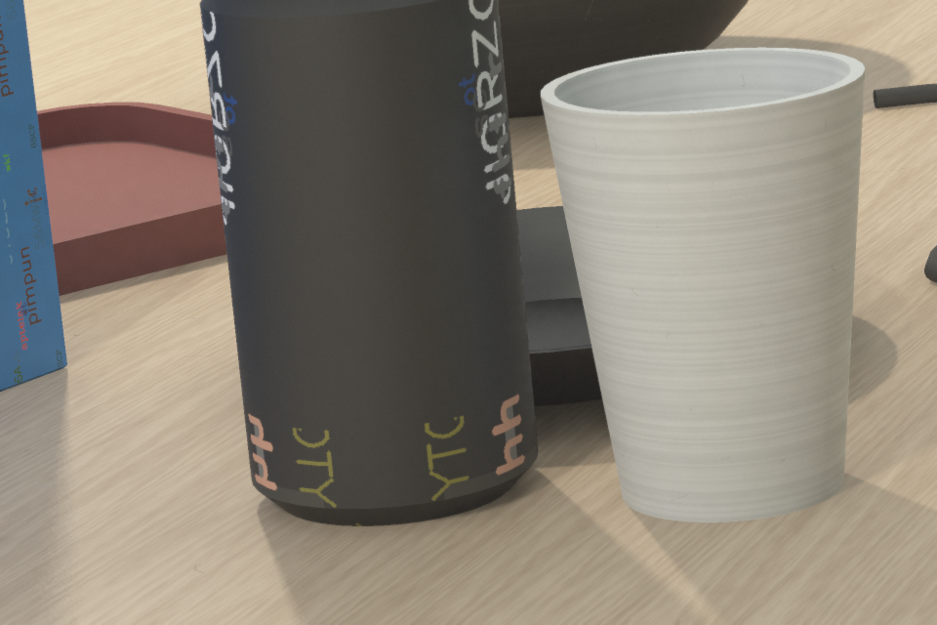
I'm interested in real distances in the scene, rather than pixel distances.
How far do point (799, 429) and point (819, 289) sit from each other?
0.031 meters

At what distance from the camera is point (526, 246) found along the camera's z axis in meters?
1.020

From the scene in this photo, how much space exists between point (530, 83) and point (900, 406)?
0.366 meters

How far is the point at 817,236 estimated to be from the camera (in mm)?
802

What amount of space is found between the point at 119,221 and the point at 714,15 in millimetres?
223

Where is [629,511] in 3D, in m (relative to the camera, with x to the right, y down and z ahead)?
(0.035, 0.044, 0.831)

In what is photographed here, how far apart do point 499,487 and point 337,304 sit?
0.058m

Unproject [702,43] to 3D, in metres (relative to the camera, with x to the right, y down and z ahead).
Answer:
(0.078, -0.090, 1.262)

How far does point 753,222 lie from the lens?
79.3 cm

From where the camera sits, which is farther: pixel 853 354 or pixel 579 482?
pixel 853 354

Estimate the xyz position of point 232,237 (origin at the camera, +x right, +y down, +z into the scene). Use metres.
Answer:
(-0.052, -0.017, 0.834)

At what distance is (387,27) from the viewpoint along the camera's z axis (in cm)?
80.4

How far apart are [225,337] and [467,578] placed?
23.2 cm

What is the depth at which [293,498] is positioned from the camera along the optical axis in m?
0.837

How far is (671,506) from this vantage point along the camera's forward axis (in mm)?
820

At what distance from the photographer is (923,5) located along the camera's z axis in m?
1.399

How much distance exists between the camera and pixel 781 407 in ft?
2.655

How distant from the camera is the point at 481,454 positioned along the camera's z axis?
834 mm

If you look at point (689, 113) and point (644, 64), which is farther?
point (644, 64)

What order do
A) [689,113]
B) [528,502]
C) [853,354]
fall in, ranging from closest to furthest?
[689,113]
[528,502]
[853,354]

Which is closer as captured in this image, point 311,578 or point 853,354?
point 311,578

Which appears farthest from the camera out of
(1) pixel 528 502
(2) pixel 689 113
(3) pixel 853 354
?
(3) pixel 853 354

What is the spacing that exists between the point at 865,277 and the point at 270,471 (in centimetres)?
23.2
